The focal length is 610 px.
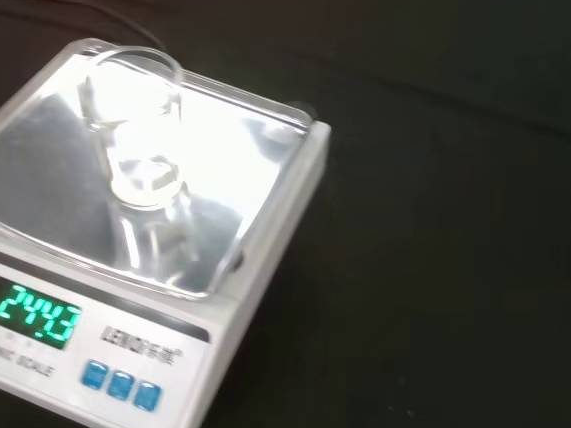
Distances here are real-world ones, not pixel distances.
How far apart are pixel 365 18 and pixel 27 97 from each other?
0.337 meters

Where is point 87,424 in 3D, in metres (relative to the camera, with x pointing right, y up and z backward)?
(-0.106, -0.113, -0.330)

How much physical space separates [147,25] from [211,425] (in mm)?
374

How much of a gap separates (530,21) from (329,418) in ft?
1.502

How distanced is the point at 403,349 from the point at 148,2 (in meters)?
0.406

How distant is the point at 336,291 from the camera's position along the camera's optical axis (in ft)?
1.359

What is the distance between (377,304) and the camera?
0.411m

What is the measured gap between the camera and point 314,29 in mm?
582

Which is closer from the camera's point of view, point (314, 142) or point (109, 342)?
point (109, 342)

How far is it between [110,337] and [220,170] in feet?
0.389

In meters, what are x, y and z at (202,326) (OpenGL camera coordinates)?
(-0.045, -0.061, -0.333)

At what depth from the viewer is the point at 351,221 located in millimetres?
451

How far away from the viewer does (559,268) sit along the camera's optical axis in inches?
17.30

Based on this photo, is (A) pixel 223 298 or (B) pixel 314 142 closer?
(A) pixel 223 298

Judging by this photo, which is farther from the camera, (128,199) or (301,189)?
(301,189)

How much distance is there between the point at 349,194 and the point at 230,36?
0.677ft

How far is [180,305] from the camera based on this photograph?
1.104 ft

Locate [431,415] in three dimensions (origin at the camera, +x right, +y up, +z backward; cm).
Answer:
(8.7, -12.1, -36.9)

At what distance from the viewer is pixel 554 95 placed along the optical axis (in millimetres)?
551

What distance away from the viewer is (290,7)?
0.600 m

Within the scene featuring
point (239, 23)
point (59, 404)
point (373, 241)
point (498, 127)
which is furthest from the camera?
point (239, 23)

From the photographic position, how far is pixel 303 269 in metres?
0.423

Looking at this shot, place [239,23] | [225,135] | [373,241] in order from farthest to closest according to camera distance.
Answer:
[239,23]
[373,241]
[225,135]
